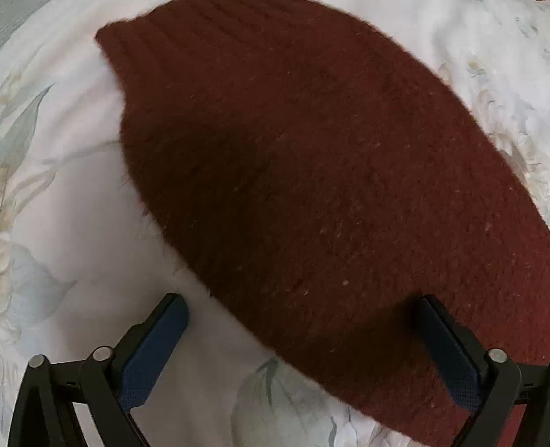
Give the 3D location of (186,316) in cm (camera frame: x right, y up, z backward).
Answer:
(-4.0, -4.2, -11.3)

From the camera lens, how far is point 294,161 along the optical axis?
124mm

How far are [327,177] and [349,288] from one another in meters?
0.052

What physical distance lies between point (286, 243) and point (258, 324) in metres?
0.037

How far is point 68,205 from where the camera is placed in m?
0.113

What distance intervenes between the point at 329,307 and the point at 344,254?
0.080 feet

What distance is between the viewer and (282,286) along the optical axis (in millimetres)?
115

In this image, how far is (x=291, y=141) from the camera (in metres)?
0.126

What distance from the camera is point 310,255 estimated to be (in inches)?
4.63

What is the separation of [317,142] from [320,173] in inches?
0.64

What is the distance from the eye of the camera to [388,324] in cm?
11.5

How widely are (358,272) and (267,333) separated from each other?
0.049m

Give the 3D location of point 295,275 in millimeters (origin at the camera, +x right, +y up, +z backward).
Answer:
(9, -23, -116)

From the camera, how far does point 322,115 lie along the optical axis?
0.428ft

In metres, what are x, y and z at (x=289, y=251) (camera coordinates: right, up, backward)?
(0.006, -0.012, -0.118)

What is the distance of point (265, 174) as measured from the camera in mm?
122

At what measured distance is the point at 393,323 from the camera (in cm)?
11.5

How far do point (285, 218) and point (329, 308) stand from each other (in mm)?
44
